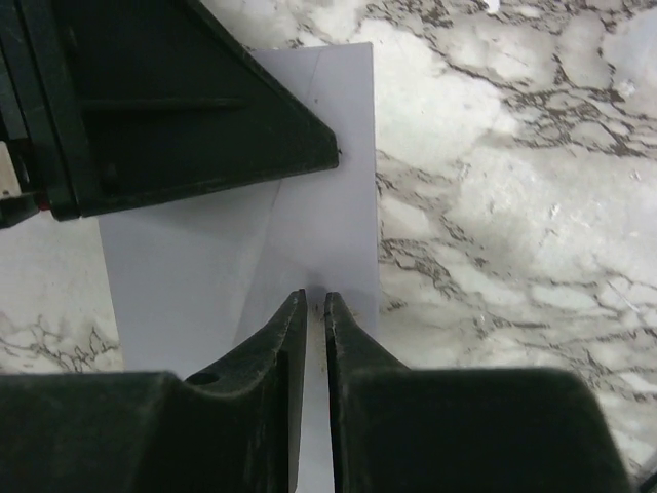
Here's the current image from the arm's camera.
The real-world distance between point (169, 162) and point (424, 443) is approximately 9.9 centimetres.
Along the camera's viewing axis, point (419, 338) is 16.2 centimetres out.
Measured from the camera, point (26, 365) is 18.1 centimetres away.
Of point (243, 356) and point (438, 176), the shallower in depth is point (243, 356).
